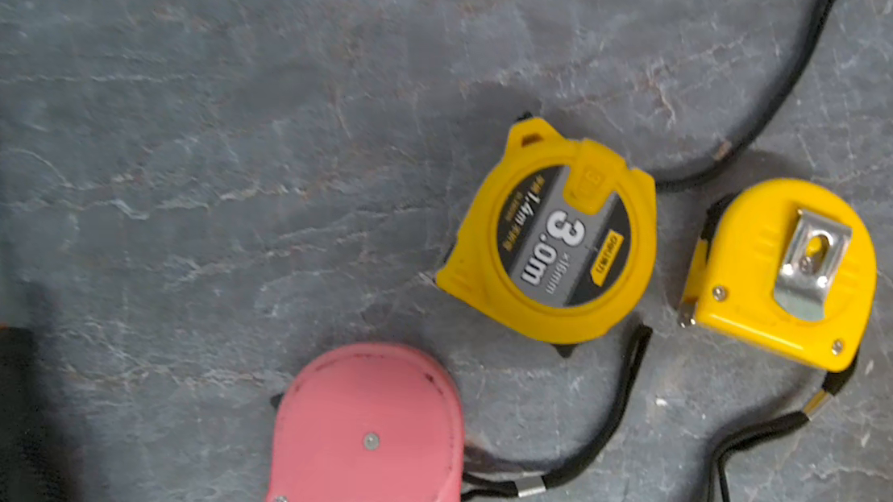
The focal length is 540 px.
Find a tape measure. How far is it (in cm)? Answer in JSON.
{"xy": [550, 260], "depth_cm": 16.1}
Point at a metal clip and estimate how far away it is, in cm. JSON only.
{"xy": [820, 240], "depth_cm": 17.5}
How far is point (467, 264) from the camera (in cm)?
16.1
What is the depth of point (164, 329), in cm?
18.1
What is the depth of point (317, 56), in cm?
19.2
